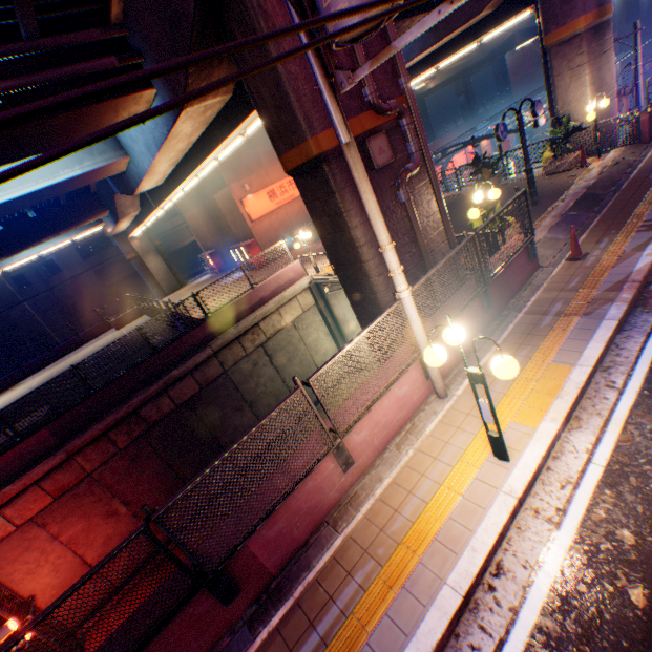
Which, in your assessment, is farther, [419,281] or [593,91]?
[593,91]

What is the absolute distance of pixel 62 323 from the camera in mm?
38589

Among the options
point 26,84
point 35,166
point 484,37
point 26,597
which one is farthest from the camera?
point 484,37

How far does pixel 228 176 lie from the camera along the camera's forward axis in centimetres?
2227

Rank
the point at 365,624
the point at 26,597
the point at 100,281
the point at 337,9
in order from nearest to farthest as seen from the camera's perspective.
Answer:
the point at 337,9 < the point at 365,624 < the point at 26,597 < the point at 100,281

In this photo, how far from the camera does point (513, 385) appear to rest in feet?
19.5

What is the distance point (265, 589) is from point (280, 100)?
8.02 m

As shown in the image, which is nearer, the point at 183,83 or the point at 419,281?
the point at 419,281

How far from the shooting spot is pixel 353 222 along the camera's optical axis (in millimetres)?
7055

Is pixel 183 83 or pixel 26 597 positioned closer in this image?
pixel 183 83

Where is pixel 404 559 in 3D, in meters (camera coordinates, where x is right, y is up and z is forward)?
(1.01, -2.99, 4.35)

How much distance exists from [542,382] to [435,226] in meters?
4.55

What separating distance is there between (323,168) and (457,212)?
11.0 metres

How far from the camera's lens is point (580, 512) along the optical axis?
4.15 m

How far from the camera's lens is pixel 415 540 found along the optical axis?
4.49 meters

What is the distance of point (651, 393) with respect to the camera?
16.5ft

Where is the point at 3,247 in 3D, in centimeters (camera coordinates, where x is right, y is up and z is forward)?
(-1816, 444, 1882)

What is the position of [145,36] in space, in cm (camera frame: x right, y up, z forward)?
(-388, 624, 716)

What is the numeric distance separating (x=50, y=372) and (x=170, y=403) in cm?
1870

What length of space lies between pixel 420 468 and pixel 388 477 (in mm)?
525

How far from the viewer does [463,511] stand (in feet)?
14.9

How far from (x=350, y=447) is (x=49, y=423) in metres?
11.9

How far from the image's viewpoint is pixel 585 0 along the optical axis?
12264 mm
